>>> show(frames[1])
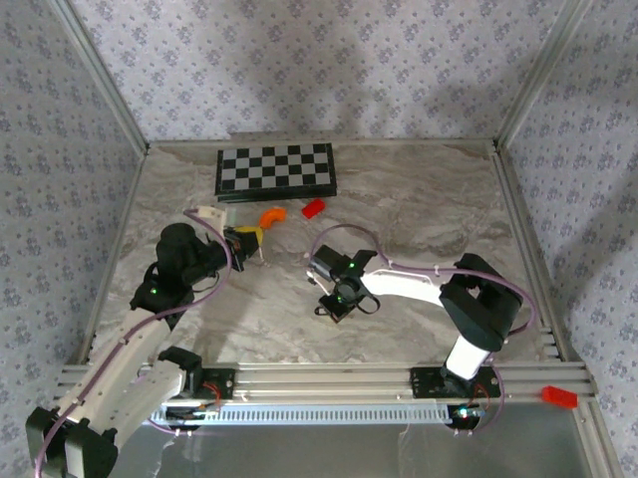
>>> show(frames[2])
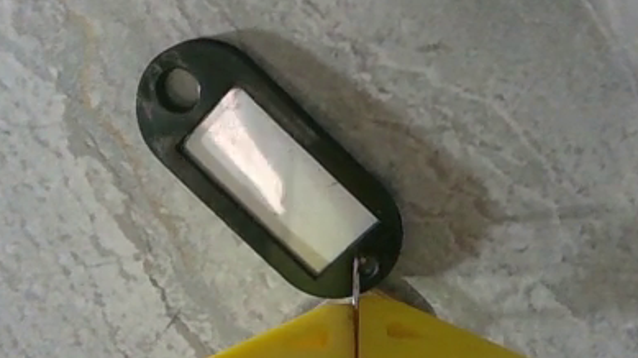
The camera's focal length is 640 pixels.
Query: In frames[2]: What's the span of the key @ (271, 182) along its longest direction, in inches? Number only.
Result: 1.9
